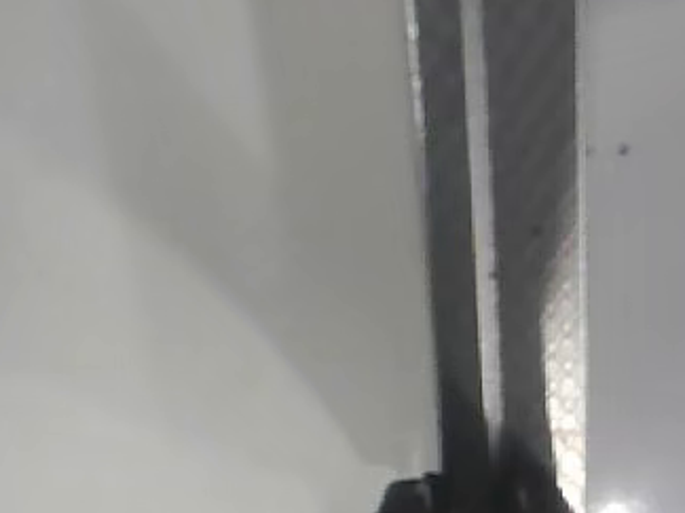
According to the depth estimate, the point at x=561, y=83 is 0.106 meters from the camera.
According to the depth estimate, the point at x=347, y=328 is 0.126 meters from the camera.
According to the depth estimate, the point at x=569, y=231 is 0.111 meters from the camera.
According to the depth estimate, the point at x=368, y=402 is 0.131 meters from the camera.
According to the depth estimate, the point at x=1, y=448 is 0.136 meters from the camera.
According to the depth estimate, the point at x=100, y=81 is 0.117 meters from the camera.
